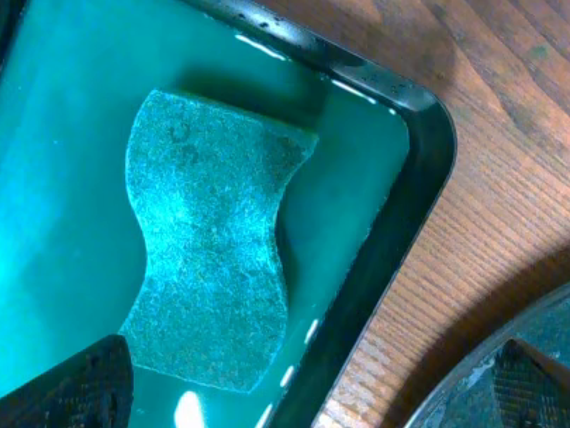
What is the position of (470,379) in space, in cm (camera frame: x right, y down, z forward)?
(8.7, 7.7, 20.9)

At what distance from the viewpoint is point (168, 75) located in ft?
0.643

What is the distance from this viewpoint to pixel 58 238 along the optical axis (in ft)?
0.693

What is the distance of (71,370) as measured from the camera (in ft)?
0.254

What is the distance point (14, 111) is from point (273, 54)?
112 millimetres

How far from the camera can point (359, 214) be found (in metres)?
0.207

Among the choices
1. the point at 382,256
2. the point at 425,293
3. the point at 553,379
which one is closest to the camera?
the point at 553,379

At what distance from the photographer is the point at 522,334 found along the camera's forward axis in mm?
205

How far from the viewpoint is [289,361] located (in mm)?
221

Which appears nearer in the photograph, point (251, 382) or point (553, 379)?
point (553, 379)

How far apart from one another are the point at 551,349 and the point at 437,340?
0.054m

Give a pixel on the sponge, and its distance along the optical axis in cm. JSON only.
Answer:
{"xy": [206, 234], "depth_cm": 18.4}

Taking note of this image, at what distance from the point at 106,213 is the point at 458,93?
166 mm

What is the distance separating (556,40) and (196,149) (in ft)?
0.542

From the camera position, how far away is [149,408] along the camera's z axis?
22.6cm

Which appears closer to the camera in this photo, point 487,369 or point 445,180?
point 445,180

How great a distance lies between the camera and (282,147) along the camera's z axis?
0.176 m

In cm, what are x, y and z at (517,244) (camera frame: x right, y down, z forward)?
(11.1, 1.5, 21.2)
